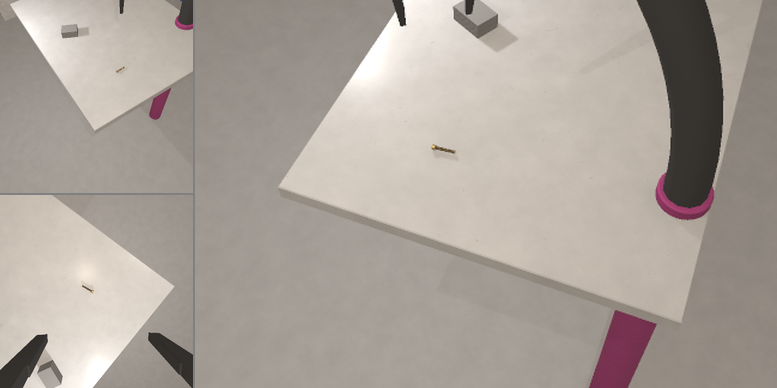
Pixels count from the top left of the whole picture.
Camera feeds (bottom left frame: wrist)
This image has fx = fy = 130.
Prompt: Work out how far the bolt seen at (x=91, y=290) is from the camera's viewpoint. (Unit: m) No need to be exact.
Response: Around 0.40 m.

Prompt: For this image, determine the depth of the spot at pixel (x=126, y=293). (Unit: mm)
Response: It's roughly 419 mm from the lens.

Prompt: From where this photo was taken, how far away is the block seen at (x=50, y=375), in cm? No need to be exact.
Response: The camera is 42 cm from the block seen at (x=50, y=375).

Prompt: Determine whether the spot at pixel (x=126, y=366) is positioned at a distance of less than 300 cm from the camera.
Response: Yes

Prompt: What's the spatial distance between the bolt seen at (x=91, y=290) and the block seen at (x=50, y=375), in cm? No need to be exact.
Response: Estimated: 30 cm.

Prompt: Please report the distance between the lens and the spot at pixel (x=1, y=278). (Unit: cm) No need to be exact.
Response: About 37 cm from the camera.

